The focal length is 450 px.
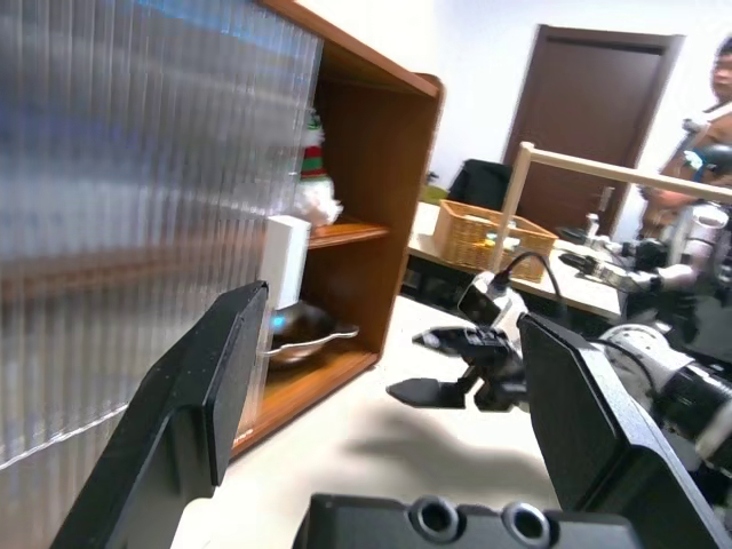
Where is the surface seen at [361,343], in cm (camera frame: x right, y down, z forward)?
(-0.6, 8.3, 54.7)

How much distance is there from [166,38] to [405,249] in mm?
330

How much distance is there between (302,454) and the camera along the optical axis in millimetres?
381

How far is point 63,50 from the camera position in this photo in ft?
0.54

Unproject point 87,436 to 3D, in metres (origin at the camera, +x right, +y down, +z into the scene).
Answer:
(-0.139, 0.080, 0.221)

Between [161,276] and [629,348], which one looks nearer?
[161,276]

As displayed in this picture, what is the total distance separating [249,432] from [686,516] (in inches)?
13.69

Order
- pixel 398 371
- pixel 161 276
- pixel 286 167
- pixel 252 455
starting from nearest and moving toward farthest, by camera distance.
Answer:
pixel 161 276
pixel 286 167
pixel 252 455
pixel 398 371

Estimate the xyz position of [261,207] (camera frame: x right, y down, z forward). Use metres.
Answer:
(-0.065, -0.042, 0.278)

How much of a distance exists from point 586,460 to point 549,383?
0.063 ft

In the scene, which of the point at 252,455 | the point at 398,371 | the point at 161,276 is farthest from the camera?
the point at 398,371

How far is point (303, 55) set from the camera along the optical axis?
0.27 m

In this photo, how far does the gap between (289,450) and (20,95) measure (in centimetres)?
31.6

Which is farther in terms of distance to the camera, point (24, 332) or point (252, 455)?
point (252, 455)

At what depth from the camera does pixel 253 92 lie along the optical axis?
0.25 meters

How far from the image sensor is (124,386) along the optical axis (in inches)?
9.17

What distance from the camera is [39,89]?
161mm

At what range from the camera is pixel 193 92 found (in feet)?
0.70

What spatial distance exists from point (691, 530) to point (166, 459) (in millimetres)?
77

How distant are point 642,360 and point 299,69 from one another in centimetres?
36.3

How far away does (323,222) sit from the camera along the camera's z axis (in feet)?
1.22

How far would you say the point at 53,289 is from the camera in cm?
18.6

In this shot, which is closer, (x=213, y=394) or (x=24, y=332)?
(x=213, y=394)
